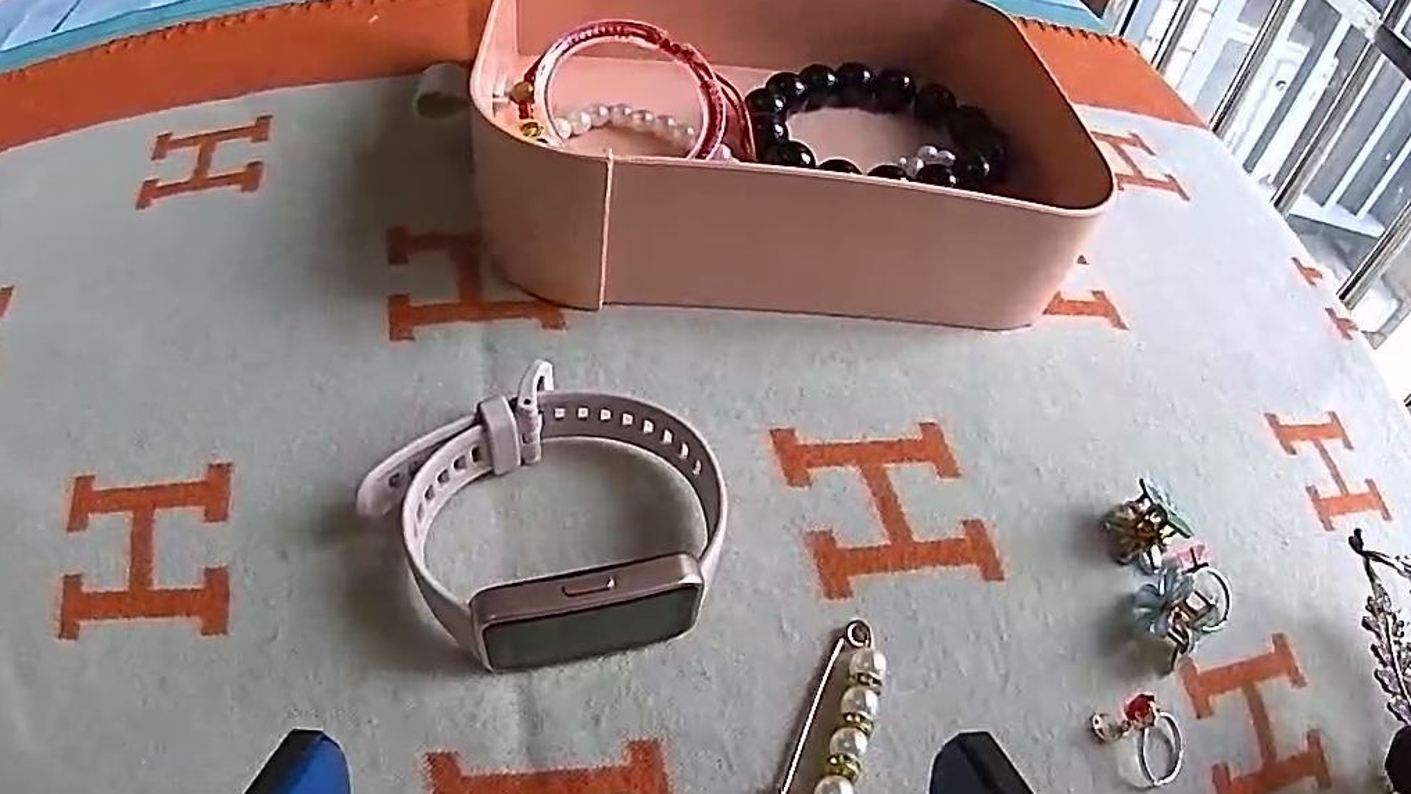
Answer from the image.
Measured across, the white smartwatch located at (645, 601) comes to 6.7 cm.
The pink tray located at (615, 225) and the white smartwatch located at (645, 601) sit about 9.3 cm from each other.
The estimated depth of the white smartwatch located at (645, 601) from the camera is 15.3 cm.
